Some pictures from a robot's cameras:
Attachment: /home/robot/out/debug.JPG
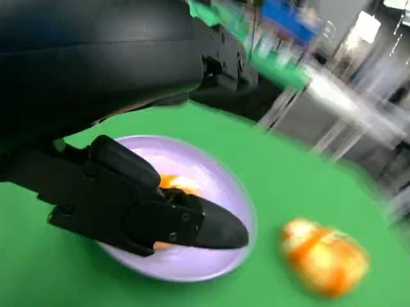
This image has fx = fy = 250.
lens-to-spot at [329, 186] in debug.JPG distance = 21.5 inches
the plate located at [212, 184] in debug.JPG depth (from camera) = 14.0 inches
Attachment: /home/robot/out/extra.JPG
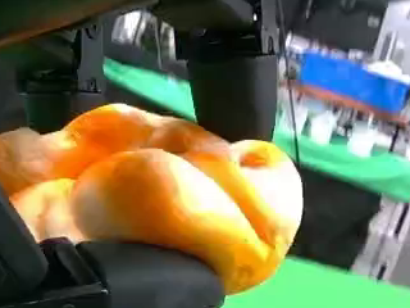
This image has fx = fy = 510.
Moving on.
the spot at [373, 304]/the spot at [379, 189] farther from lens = The spot at [379, 189]
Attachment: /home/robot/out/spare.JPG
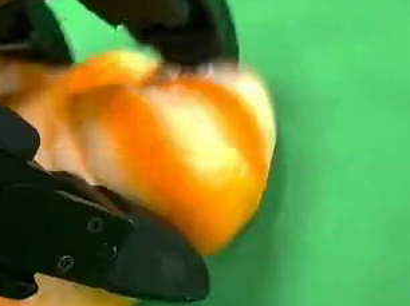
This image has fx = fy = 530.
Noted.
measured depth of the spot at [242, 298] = 5.0 inches
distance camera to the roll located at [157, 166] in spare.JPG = 4.8 inches
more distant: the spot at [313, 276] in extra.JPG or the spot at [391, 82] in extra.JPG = The spot at [391, 82] in extra.JPG
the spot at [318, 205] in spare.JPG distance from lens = 5.5 inches
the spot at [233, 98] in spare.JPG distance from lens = 5.2 inches
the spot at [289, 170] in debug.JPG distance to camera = 20.5 inches
